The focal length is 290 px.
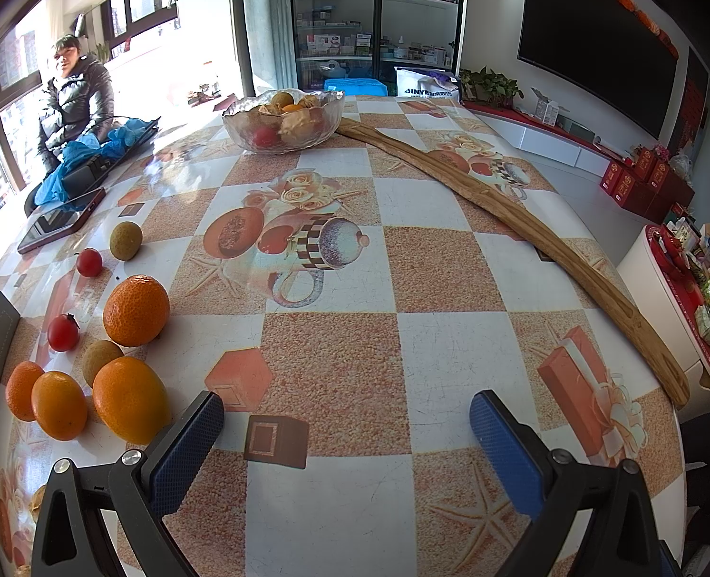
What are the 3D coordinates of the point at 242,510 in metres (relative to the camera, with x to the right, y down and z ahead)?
(-0.042, 0.082, 0.079)

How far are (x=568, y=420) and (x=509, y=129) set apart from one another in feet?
6.546

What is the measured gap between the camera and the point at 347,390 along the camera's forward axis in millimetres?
114

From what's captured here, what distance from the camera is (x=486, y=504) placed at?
8.2 cm

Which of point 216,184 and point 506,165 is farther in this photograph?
point 506,165

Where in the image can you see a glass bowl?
(243, 130)

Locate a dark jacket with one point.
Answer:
(74, 101)

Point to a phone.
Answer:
(60, 220)

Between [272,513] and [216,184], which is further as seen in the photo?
[216,184]

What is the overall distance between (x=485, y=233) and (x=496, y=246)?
13 mm

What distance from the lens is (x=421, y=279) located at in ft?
0.506

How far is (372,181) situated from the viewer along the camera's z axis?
0.220 metres

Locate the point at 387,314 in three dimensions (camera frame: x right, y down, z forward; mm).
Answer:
(15, 12, 139)

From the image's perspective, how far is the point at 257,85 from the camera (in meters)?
1.098

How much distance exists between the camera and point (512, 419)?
0.080 m

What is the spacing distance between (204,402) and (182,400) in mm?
27

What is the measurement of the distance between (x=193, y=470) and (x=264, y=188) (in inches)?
7.81

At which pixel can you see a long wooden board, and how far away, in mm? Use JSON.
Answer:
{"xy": [534, 225], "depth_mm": 177}

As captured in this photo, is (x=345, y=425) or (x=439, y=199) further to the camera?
(x=439, y=199)

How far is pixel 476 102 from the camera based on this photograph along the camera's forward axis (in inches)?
59.40

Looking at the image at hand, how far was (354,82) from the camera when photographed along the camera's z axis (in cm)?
114.7
